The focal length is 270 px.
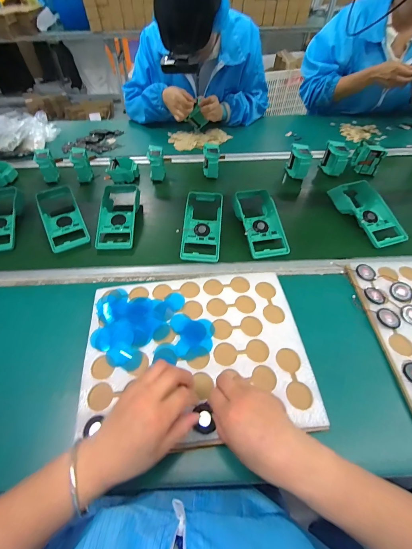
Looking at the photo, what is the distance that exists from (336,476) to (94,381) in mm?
300

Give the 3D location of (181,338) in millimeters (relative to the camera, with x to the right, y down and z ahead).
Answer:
(-38, 97, 416)

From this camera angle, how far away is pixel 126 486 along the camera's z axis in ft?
1.17

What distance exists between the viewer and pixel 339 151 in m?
0.73

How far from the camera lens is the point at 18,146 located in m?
0.77

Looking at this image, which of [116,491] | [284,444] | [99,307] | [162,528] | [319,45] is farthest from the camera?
[319,45]

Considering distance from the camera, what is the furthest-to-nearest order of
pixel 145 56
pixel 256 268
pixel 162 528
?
pixel 145 56 > pixel 256 268 > pixel 162 528

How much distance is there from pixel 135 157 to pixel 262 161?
384 mm

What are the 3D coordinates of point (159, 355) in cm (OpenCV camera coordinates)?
(-7.0, 11.7, 39.7)

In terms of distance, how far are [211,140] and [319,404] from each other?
81.2 centimetres

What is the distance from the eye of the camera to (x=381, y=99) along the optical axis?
974 mm

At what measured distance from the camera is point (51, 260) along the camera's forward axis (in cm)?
57.1

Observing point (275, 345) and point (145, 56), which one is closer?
point (275, 345)

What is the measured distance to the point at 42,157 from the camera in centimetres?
69.0

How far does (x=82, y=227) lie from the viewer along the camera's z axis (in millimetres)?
586

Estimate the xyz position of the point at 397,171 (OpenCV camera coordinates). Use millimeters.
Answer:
(620, -338, 883)

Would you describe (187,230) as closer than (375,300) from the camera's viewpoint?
No

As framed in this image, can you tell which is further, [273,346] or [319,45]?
[319,45]

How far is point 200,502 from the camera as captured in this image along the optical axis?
375 mm

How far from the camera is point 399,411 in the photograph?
1.334ft

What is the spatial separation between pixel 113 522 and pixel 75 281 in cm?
38.1

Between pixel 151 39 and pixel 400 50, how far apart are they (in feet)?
2.80

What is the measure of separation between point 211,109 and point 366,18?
1.957ft
